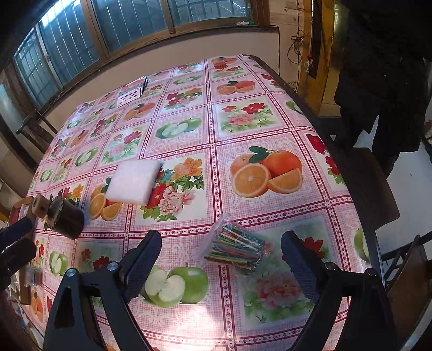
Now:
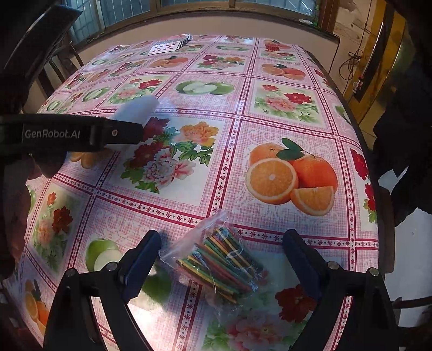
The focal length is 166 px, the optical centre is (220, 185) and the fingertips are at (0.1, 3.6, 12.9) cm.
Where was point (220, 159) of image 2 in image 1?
[211, 181]
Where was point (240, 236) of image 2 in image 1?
[241, 226]
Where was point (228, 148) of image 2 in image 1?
[213, 171]
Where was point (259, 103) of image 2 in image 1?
[224, 126]
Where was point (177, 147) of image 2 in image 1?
[177, 182]
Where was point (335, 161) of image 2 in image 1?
[295, 148]
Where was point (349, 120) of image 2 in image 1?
[300, 110]
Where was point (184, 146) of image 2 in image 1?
[182, 181]
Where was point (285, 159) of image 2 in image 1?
[256, 162]
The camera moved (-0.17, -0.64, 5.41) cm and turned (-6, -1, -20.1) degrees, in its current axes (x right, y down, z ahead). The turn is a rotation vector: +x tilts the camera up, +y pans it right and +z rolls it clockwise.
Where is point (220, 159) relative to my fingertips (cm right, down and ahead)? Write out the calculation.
Same point in image 1: (211, 181)
Lens distortion: small
Corrected for the turn = (211, 181) rotated by (6, 1, 20.1) degrees = (219, 161)
Disparity in y = 161 − 159 = 2 px, too small to triangulate
Depth by eye ≈ 15.1 cm
Right of the camera = (x − centre x) × depth ÷ focal length = (220 − 220) × 15.1 ÷ 166 = 0.0 cm
Down from the camera = (y − centre y) × depth ÷ focal length = (159 − 185) × 15.1 ÷ 166 = -2.4 cm
Offset = (right, down, depth) − fingertips = (0.0, -2.4, 15.1) − (0.1, 3.6, 12.9) = (-0.1, -6.0, 2.2) cm
Between the fingers? no
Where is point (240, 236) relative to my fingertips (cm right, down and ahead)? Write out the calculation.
Same point in image 1: (241, 226)
Lens distortion: small
Corrected for the turn = (241, 226) rotated by (6, 1, 20.1) degrees = (231, 213)
Disparity in y = 213 − 236 = -23 px
Pixels from centre = 213 − 185 = 28 px
Depth = (focal length × move down − pixels from centre × move ahead) ÷ disparity = (166 × (-0.64) − 28 × 5.41) ÷ (-23) = (-106.24 − 151.48) ÷ (-23) = -257.72 ÷ (-23) = 11.2 cm
Right of the camera ≈ 1.4 cm
Down from the camera ≈ 3.6 cm
Offset = (right, down, depth) − fingertips = (1.4, 3.6, 11.2) − (0.1, 3.6, 12.9) = (1.3, 0.0, -1.7) cm
Between the fingers? yes
